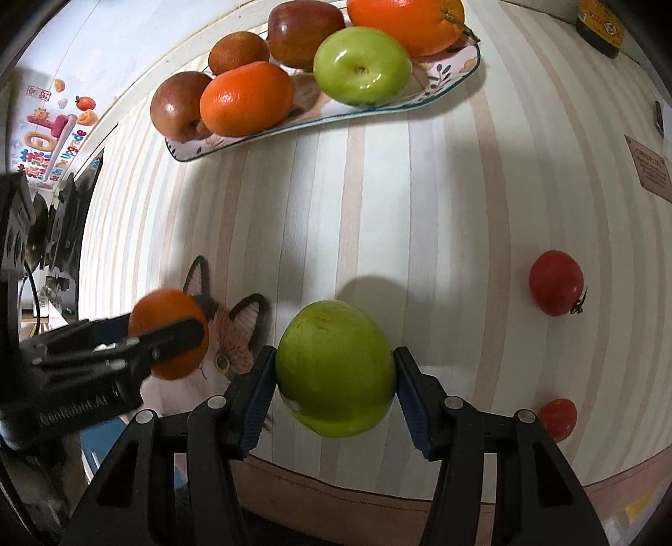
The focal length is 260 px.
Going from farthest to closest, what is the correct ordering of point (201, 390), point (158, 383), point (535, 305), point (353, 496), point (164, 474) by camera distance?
point (158, 383) > point (201, 390) > point (353, 496) > point (535, 305) > point (164, 474)

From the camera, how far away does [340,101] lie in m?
0.119

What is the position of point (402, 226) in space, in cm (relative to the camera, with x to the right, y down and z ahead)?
(3.8, -3.3, 13.9)

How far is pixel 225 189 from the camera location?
18.5 centimetres

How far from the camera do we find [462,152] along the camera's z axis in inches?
5.05

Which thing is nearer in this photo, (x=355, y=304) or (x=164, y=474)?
(x=164, y=474)

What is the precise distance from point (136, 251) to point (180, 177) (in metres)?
0.101

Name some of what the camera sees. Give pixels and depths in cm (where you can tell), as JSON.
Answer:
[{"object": "patterned plate", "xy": [458, 69]}, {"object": "green apple", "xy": [361, 65], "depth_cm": 9.4}]

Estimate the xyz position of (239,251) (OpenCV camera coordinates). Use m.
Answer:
(-0.068, -0.024, 0.175)

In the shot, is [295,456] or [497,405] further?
[295,456]

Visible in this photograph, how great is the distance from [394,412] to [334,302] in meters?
0.075

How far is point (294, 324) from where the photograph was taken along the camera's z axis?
111 mm

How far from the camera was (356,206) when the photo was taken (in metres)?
0.148

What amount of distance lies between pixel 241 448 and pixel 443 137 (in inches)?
7.20

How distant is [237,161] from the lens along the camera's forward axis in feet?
0.600

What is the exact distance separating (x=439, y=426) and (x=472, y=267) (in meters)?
0.088

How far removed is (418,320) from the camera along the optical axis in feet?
0.438

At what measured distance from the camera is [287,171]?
16.6 cm
